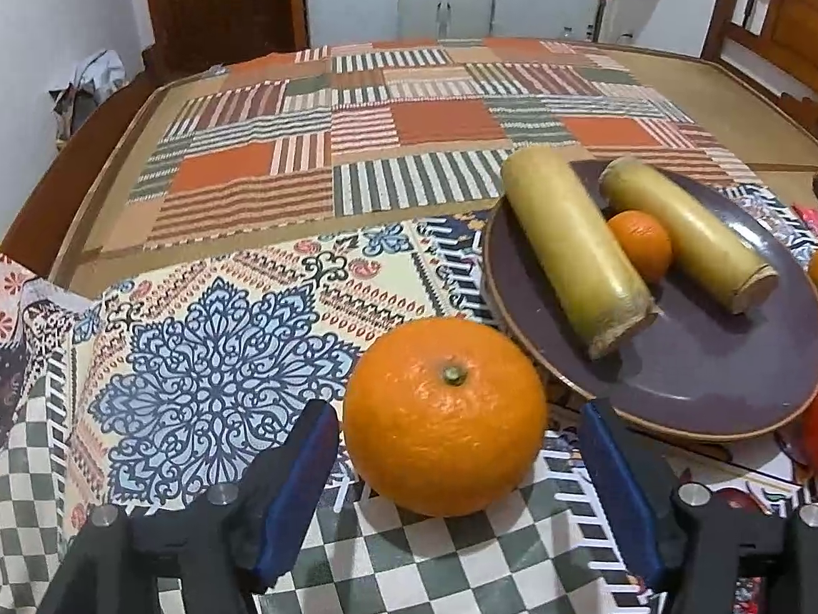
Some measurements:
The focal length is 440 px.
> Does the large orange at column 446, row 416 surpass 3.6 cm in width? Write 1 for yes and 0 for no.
1
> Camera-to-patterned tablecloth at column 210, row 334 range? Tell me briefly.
Somewhere near 19.5 cm.
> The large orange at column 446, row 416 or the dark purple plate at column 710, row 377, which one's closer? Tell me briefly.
That's the large orange.
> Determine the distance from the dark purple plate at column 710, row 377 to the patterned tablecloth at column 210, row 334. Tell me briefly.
They're about 24.1 cm apart.
